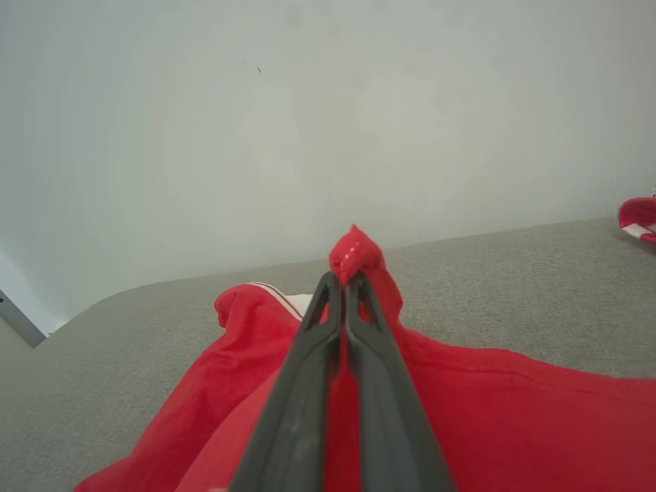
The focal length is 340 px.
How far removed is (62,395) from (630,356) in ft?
1.549

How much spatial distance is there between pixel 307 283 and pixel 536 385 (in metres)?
0.241

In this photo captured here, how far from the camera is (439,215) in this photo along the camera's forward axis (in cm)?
49.2

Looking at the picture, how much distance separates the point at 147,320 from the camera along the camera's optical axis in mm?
420

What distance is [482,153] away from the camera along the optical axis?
0.429 m

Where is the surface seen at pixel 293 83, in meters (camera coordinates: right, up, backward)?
(-0.047, 0.226, -0.464)

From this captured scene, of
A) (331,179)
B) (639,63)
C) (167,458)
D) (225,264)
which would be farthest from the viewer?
(225,264)

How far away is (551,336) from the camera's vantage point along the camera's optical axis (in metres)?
0.199

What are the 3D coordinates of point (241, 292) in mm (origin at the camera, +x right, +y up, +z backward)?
(-66, -36, -264)

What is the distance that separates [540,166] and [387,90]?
0.225m

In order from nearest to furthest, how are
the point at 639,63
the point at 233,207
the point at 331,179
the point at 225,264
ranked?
the point at 639,63
the point at 331,179
the point at 233,207
the point at 225,264

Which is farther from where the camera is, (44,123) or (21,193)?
(21,193)

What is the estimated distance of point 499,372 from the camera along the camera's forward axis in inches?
6.84

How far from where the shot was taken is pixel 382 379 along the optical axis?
65 millimetres

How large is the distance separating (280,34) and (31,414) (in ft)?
1.664

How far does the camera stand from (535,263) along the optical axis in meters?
0.267

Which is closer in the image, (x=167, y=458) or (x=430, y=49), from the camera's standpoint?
(x=167, y=458)

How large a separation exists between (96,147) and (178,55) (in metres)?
0.269

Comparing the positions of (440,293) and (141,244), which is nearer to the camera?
(440,293)

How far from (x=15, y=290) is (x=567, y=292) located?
1312 mm

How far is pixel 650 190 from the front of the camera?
382 millimetres

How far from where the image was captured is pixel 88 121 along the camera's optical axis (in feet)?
2.011

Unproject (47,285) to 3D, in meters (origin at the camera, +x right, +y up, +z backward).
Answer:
(-0.755, -0.108, -0.938)
